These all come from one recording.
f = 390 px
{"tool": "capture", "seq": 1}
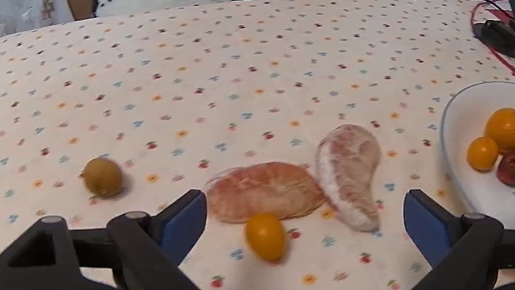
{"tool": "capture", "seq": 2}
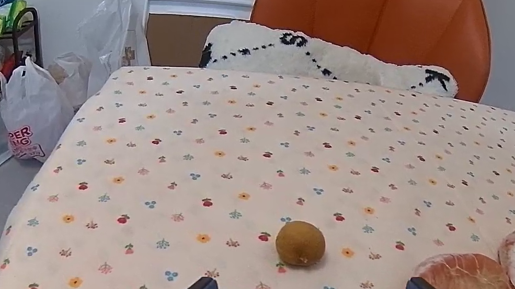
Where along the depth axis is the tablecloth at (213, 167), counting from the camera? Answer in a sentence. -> Its depth is about 27.8cm.
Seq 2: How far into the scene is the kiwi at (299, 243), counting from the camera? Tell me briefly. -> 21.4cm, roughly.
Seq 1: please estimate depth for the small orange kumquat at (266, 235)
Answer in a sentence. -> The small orange kumquat at (266, 235) sits about 20.6cm away.
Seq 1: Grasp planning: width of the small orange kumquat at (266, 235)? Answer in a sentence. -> I'd say 2.4cm.
